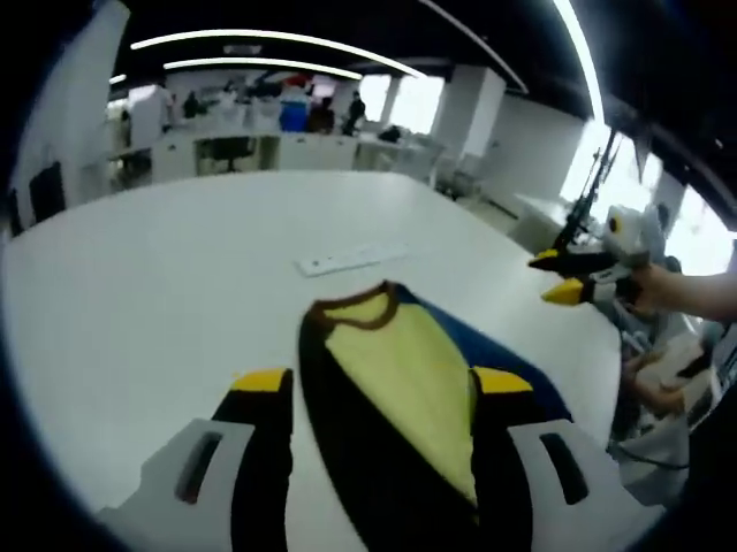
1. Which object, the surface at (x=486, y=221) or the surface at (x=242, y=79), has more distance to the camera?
the surface at (x=242, y=79)
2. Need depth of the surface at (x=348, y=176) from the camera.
91.2 cm
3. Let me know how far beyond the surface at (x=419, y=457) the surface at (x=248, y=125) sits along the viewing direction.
150.0 cm
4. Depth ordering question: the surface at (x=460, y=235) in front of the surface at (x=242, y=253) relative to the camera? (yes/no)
no
